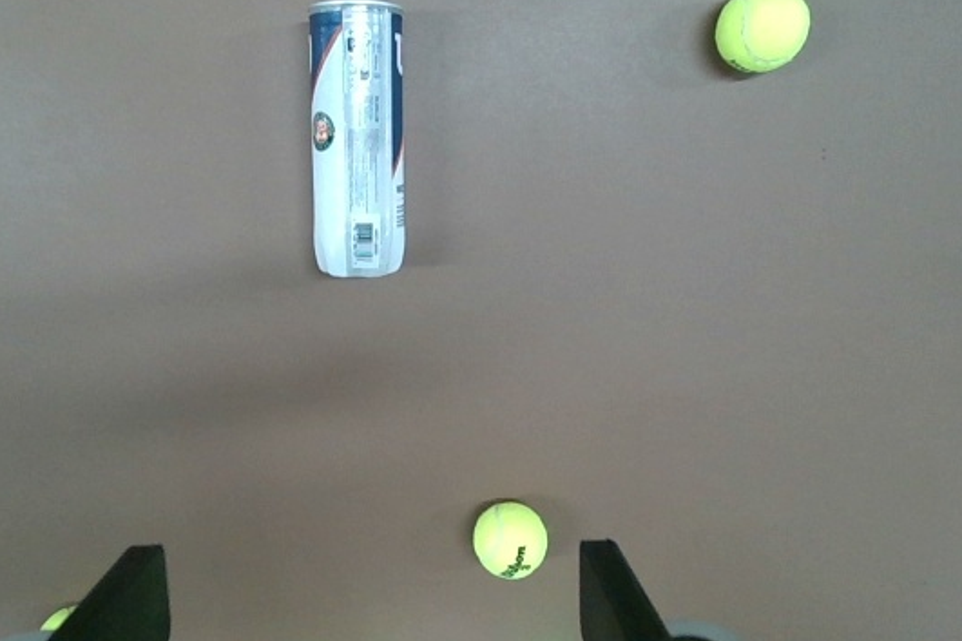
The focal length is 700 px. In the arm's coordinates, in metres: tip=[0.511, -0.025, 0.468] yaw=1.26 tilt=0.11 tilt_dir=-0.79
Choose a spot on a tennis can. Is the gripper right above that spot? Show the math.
Tennis can: at (357, 138)
Spot straight below the gripper: (429, 255)
Gap right in the picture ≈ -0.052 m
Gap up in the picture ≈ 0.101 m
Picture right, in the arm's axes = (cos(yaw), sin(yaw)) = (cos(1.26), sin(1.26)) = (0.306, 0.952)
Picture up, in the arm's axes = (-sin(yaw), cos(yaw)) = (-0.952, 0.306)
Move = gap right · picture right + gap up · picture up = -0.052 · (0.306, 0.952) + 0.101 · (-0.952, 0.306) = (-0.112, -0.019) m
Goal = tip + move = (0.511, -0.025) + (-0.112, -0.019) = (0.399, -0.044) m
Length of the move = √((-0.112)² + (-0.019)²) = 0.114 m
Lined up (within 0.02 m)? 0.114 ≥ 0.02, so no
